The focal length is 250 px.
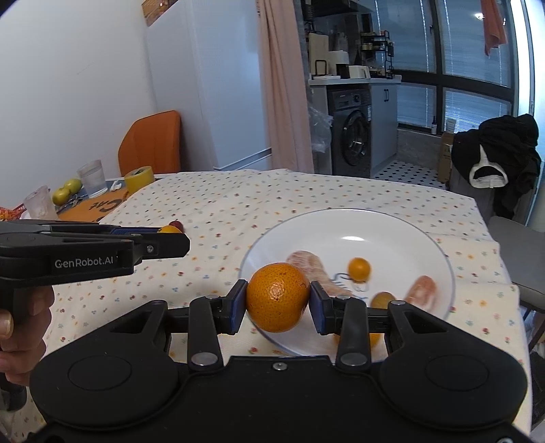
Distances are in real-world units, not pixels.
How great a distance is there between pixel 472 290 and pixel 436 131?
2554mm

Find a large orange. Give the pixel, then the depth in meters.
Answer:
(277, 297), 0.122 meters

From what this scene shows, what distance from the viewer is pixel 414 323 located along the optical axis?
0.250ft

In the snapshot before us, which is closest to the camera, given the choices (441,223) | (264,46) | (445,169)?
(441,223)

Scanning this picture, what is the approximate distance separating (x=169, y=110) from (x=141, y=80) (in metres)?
0.299

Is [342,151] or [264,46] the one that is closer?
[264,46]

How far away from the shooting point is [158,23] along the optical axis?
2.800 feet

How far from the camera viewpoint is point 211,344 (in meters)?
0.064

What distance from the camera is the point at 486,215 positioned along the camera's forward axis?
84.3cm

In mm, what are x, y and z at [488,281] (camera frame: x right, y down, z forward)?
(238, 64, 213)

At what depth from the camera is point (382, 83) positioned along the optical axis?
1.864 m

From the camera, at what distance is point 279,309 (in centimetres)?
12.1

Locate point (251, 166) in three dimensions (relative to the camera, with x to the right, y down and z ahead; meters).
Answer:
(-0.139, -0.287, 1.210)

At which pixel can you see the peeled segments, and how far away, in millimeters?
(308,262), 264 millimeters

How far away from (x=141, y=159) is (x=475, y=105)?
2801 mm

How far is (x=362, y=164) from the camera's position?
195.7cm

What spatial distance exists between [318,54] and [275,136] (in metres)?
0.751

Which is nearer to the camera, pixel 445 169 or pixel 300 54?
pixel 300 54

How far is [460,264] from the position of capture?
0.814 feet
